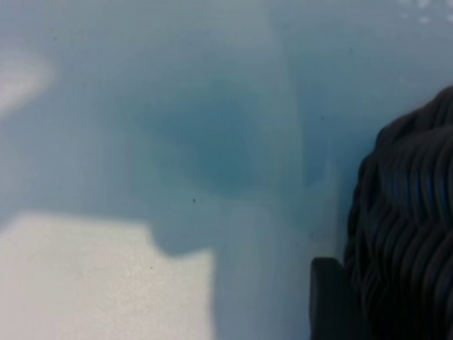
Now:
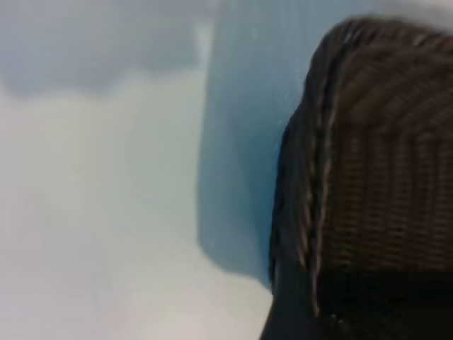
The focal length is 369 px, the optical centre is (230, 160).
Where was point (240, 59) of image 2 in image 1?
out of view
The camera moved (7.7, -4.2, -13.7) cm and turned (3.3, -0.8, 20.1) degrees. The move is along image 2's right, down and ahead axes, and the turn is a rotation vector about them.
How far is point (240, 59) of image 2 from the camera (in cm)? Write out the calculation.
Match in image 1: out of view, so can't triangulate
Depth: about 19.1 cm
